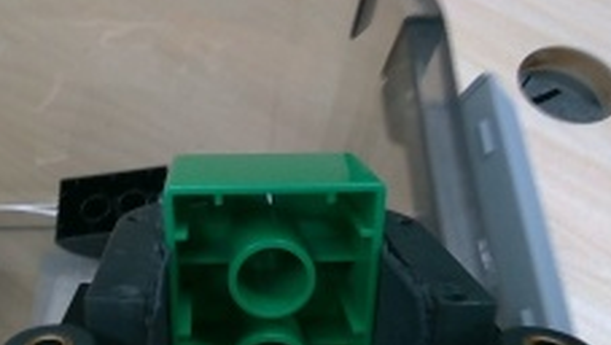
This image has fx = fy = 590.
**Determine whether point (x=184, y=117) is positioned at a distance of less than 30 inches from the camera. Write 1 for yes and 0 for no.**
1

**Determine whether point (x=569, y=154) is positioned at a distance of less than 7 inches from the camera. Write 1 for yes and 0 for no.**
0

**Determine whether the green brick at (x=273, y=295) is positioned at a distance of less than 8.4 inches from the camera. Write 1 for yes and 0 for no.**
1

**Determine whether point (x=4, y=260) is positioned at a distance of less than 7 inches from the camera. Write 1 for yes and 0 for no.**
0

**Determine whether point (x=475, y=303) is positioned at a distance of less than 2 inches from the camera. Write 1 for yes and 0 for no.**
0

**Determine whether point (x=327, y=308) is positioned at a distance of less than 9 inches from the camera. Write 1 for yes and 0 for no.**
1

